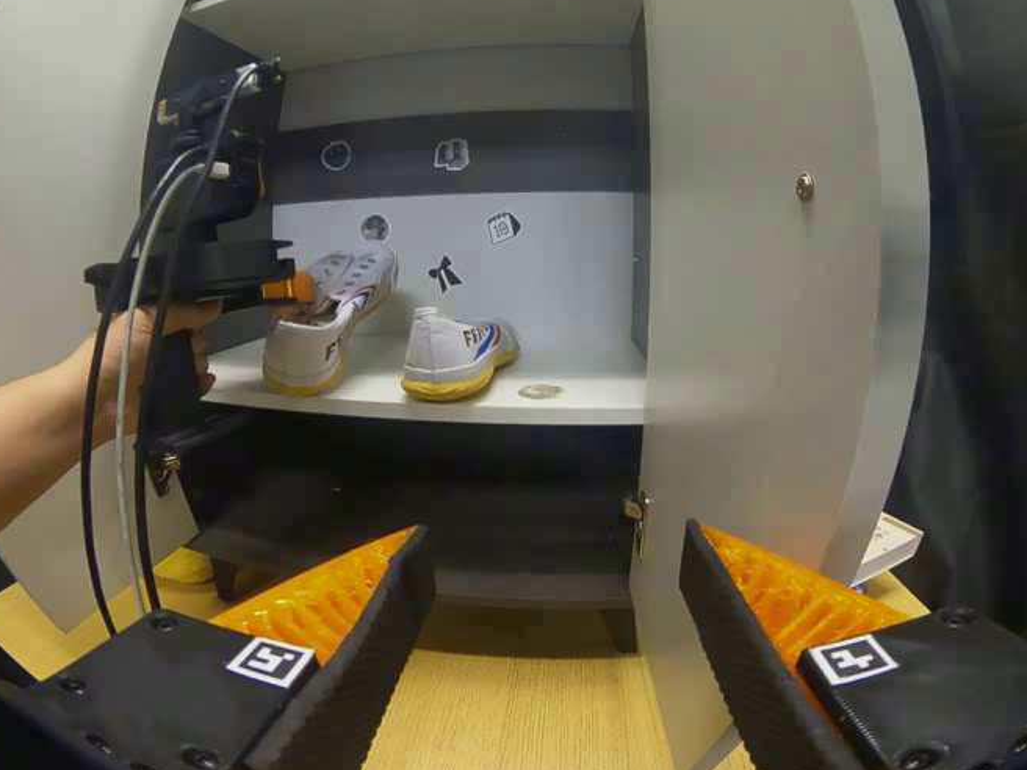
Q: Tell me the width of the shoe near x=462, y=349 in the real world.
[a] 179 mm
[b] 114 mm
[c] 72 mm
A: c
